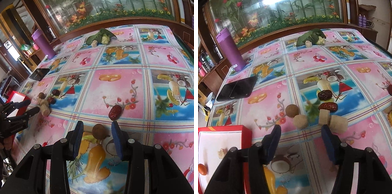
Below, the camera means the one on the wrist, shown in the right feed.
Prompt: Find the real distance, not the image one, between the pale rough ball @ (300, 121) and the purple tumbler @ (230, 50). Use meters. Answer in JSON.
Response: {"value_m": 0.393}

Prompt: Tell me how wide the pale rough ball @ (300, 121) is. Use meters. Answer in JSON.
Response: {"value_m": 0.023}

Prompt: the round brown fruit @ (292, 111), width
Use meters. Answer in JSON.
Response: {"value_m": 0.023}

